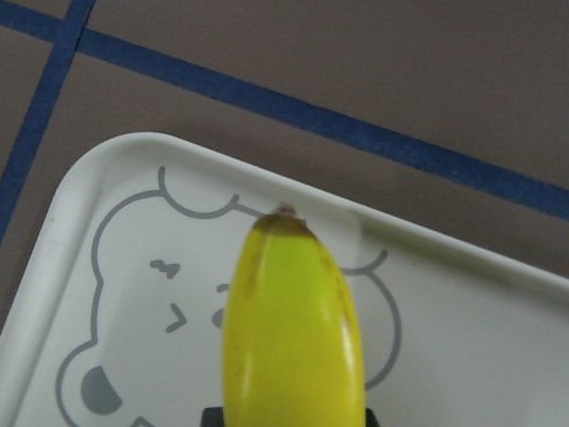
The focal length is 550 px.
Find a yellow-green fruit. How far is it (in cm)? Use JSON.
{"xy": [291, 333], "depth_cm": 12.5}
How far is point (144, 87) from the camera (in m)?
0.206
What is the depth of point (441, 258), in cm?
18.0
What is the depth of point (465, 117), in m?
0.188
